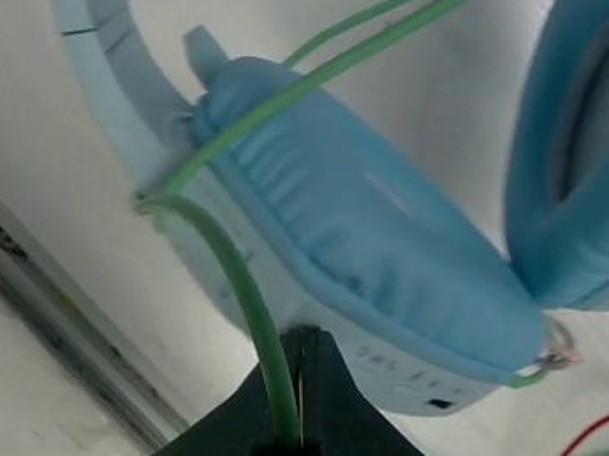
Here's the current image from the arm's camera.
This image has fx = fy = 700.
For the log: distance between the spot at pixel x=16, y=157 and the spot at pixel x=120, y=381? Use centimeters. about 11.6 centimetres
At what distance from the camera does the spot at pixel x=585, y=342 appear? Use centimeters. about 31.6 centimetres
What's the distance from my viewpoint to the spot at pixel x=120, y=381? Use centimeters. about 33.9 centimetres
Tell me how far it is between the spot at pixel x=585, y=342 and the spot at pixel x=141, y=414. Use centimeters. about 21.5 centimetres
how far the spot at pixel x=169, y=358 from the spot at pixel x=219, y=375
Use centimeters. about 2.5 centimetres
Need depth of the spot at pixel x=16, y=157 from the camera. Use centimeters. about 32.9 centimetres
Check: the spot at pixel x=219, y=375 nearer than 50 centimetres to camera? yes
